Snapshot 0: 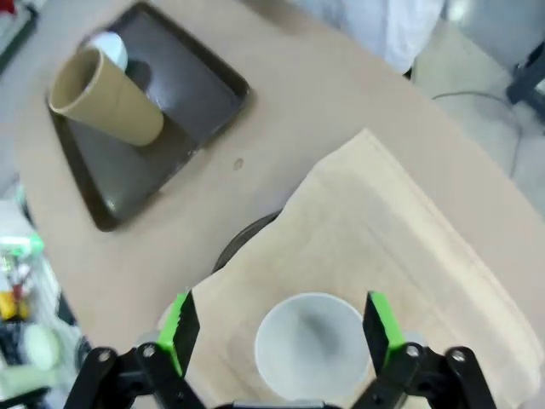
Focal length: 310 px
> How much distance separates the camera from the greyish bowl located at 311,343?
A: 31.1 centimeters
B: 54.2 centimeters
A: 31.1 centimeters
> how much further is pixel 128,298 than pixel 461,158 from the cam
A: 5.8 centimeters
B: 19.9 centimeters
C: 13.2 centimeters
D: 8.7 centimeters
A: 5.8 centimeters
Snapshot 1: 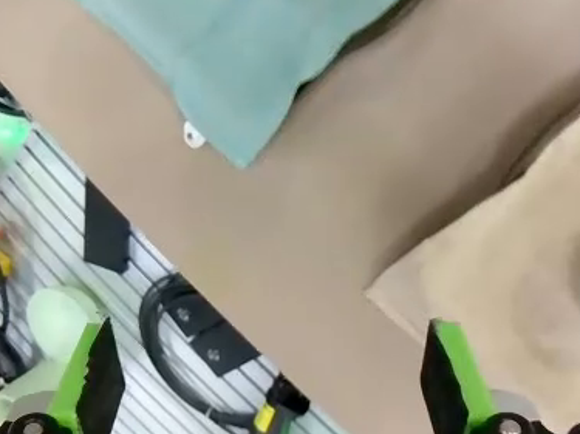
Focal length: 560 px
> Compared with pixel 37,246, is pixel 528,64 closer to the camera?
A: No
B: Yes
B: Yes
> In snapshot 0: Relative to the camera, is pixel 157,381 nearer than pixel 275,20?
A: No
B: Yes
B: Yes
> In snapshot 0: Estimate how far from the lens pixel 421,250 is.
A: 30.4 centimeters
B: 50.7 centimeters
A: 30.4 centimeters
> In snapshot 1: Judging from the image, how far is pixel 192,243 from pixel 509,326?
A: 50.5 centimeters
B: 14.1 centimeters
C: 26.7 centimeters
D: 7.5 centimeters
C: 26.7 centimeters
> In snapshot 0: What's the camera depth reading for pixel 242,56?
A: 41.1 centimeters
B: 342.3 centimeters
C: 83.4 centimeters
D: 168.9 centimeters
A: 41.1 centimeters
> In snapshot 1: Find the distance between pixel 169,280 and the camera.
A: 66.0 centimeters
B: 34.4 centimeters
A: 66.0 centimeters
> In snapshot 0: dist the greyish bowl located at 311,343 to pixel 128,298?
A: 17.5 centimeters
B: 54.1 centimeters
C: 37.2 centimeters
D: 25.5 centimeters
D: 25.5 centimeters
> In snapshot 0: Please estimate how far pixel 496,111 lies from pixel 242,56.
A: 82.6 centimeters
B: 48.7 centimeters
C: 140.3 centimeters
C: 140.3 centimeters
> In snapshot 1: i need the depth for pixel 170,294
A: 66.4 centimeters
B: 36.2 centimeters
A: 66.4 centimeters
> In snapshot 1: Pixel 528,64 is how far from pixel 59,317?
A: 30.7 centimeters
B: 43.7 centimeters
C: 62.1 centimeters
C: 62.1 centimeters
